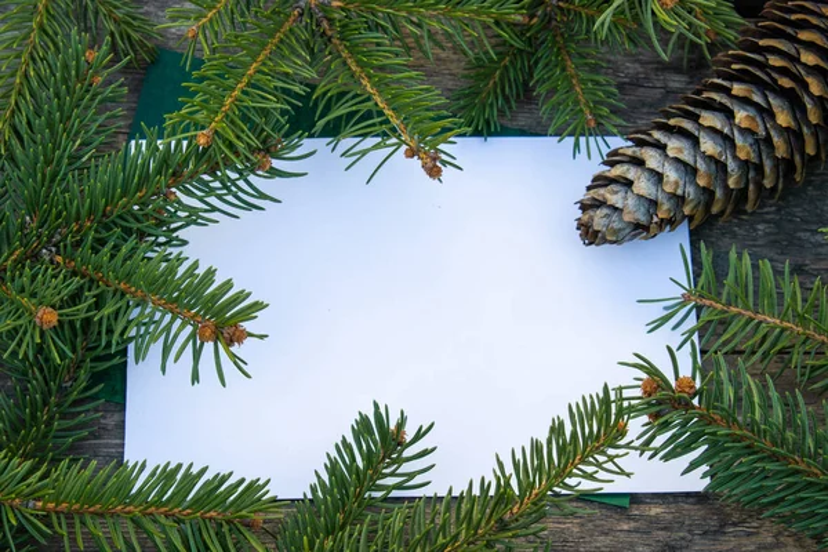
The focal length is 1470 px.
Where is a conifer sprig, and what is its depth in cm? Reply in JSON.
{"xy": [164, 304], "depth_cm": 47.4}
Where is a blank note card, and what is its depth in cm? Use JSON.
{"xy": [416, 316], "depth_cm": 56.9}
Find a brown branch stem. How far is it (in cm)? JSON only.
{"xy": [131, 291], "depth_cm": 48.2}
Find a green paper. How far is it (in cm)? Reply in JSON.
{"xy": [153, 116], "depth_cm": 58.3}
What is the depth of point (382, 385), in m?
0.562
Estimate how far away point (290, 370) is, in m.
0.563
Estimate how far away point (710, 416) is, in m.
0.475
